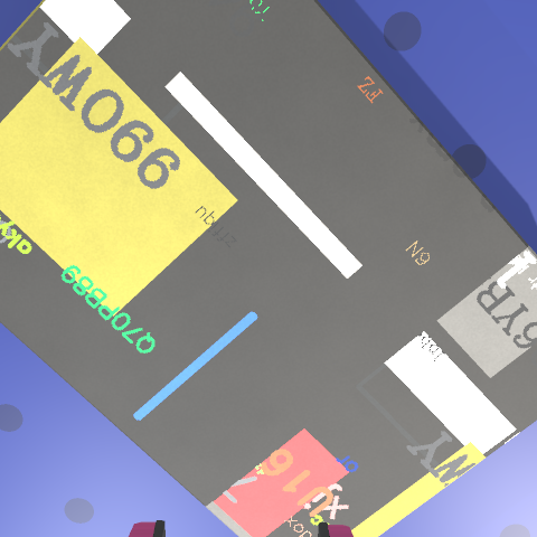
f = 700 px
| the point at (498, 413) distance along gripper axis | 11.9 centimeters |
| approach-axis distance from fingertips to the box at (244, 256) | 12.0 centimeters |
| the box vertical offset from gripper line, tool frame | up: 0.6 centimeters |
| distance, fingertips to the point at (77, 85) | 13.9 centimeters |
| vertical gripper jog to the point at (495, 0) in wrist frame | up: 7.9 centimeters |
| the point at (498, 413) left/right of gripper | right |
| the point at (495, 0) offset left or right of the fingertips | right: 7.7 centimeters |
